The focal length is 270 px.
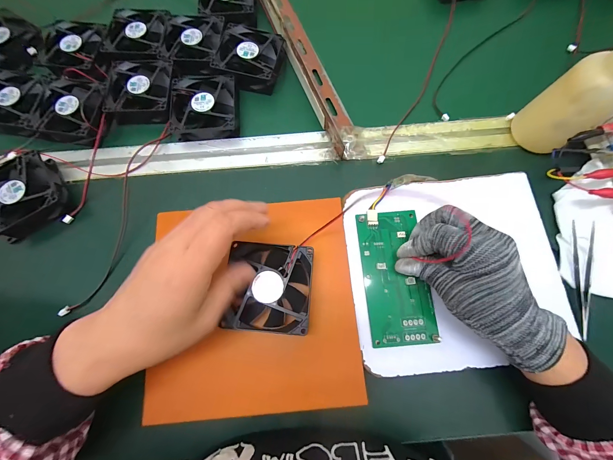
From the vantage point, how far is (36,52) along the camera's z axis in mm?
372

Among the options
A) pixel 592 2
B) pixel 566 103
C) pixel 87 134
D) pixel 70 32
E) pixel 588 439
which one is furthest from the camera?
pixel 592 2

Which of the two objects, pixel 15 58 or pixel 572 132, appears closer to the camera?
pixel 572 132

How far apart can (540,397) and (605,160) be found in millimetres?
267

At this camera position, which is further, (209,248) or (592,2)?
(592,2)

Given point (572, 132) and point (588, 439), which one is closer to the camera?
point (588, 439)

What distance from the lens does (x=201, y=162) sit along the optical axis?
0.34 m

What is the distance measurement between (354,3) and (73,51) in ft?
1.43

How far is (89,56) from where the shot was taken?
35.8 centimetres

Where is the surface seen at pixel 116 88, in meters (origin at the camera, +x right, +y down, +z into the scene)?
(-0.244, -0.182, 0.345)

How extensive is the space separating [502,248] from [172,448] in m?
0.36

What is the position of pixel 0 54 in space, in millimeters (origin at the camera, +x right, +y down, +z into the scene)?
(-413, -237, 362)

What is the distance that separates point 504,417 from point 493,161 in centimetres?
28.1

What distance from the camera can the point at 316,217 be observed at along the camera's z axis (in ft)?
0.97

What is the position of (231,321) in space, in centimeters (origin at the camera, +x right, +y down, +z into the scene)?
(-6.8, 8.3, 24.3)

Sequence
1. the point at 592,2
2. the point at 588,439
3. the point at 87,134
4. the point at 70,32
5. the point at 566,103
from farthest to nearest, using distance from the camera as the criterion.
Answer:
1. the point at 592,2
2. the point at 70,32
3. the point at 87,134
4. the point at 566,103
5. the point at 588,439

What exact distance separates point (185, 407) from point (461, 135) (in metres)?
0.43

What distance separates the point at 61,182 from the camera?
0.32m

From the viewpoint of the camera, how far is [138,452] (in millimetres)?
262

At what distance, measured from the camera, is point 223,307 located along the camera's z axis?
0.21 meters

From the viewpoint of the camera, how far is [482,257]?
204 millimetres

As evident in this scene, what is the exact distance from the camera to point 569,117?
27.7 centimetres

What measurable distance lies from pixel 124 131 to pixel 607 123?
581mm
